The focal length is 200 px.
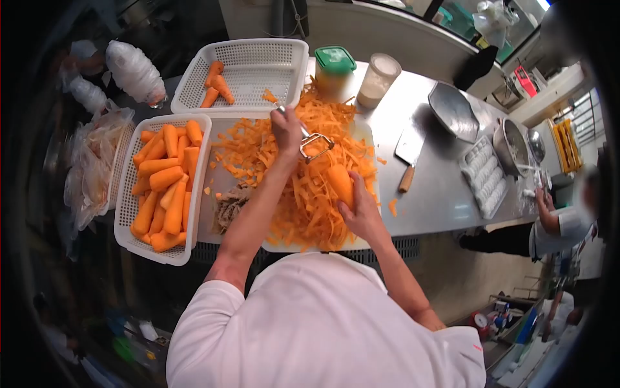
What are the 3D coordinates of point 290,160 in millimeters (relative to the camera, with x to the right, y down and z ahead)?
(-37, -64, 382)

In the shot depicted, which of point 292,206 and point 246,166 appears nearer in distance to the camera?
point 292,206

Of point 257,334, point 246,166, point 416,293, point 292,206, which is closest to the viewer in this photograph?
point 257,334

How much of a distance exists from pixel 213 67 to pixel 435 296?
2.31m

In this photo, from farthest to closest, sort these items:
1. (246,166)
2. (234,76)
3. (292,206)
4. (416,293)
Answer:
1. (234,76)
2. (246,166)
3. (292,206)
4. (416,293)

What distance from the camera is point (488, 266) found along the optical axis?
1490 millimetres

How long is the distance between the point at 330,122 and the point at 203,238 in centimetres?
52.1

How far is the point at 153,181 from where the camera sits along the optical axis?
1.297ft

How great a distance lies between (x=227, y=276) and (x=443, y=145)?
0.84 metres

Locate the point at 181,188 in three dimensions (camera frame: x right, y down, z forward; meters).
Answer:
(-0.333, -0.014, 0.439)

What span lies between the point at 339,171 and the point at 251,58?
0.64 m

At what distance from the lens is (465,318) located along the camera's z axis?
140.3 cm

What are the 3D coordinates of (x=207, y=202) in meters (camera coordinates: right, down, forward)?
(-0.318, 0.028, 0.559)

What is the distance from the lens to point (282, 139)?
1.261ft

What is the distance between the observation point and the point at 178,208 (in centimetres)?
43.1

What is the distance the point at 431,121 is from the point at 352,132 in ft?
1.21

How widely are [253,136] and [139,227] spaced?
1.605 ft

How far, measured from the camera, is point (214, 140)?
60.1 cm

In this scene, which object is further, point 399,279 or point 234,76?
point 234,76

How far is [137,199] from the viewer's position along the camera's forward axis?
50.6cm

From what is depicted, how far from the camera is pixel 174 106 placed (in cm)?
49.9

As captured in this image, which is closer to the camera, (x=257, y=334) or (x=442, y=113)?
(x=257, y=334)

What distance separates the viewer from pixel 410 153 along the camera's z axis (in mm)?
628
